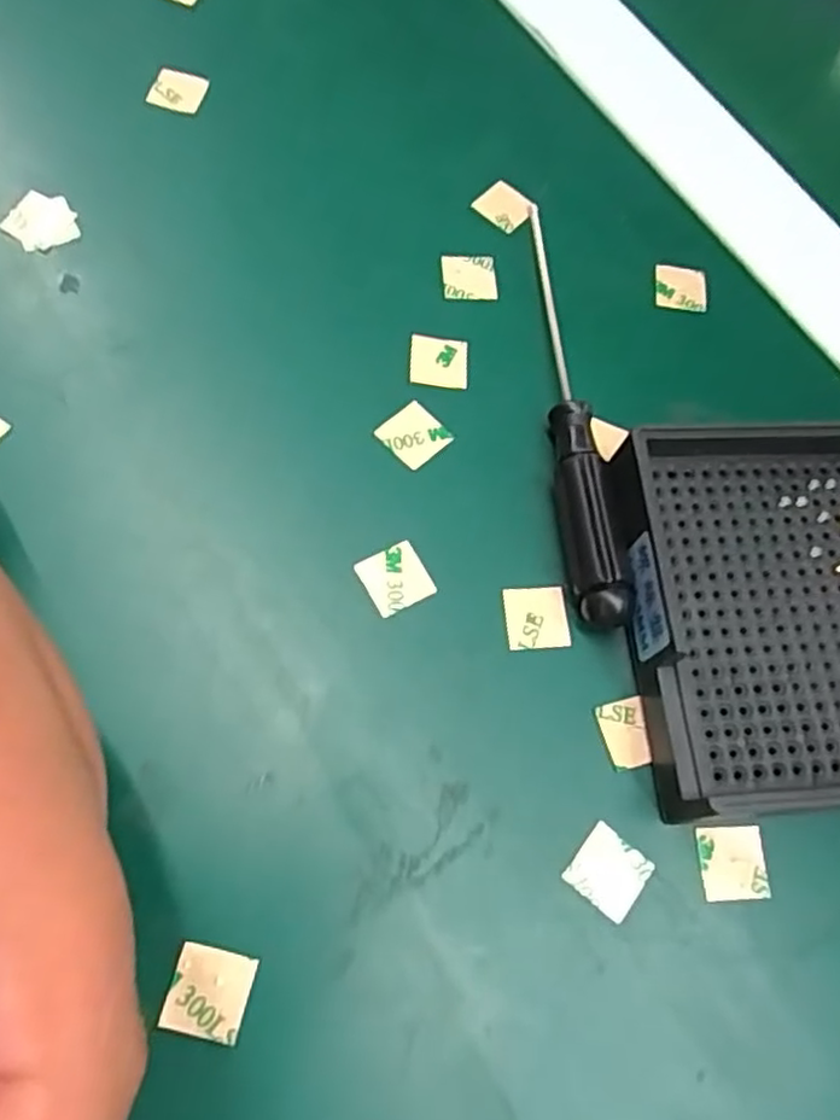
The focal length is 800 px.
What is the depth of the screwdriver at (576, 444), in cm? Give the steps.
Edge pixels: (530, 205), (621, 627)
Real span parallel to the image plane ≈ 11.4 cm
Apparent span = √((621 − 530)² + (627 − 205)²) = 432 px
Distance = focal length × real span ÷ apparent span = 800 × 11.4 ÷ 432 = 21.1 cm
